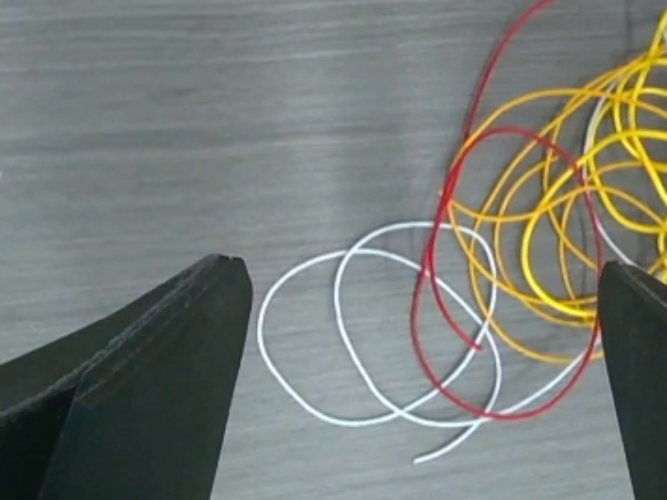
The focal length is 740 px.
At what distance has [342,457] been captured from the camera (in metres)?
0.329

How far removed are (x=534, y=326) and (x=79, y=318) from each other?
19.2cm

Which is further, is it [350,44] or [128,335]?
[350,44]

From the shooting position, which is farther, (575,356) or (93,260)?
(575,356)

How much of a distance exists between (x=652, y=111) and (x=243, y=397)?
0.223 metres

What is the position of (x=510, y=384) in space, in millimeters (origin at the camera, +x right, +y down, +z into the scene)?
(80, 61, 332)

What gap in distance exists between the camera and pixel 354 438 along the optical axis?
32.8 cm

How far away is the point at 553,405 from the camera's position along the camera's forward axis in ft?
1.098

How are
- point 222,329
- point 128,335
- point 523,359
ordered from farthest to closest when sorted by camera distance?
point 523,359 > point 222,329 > point 128,335

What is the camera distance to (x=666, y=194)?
11.87 inches

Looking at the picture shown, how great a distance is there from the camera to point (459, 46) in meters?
0.313

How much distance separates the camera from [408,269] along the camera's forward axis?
0.322 meters

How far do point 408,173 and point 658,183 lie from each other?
0.113m

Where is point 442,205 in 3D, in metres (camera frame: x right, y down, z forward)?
(0.047, -0.019, 0.313)

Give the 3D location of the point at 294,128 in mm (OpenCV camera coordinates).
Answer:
(-16, -51, 311)

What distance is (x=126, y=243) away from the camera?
1.021ft

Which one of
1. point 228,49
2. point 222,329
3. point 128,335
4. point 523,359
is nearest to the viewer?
point 128,335

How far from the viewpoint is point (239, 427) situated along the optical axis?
32.3 cm

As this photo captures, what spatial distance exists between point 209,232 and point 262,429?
0.283 feet

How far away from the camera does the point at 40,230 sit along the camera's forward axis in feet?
1.011

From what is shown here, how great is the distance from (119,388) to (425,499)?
0.266 metres
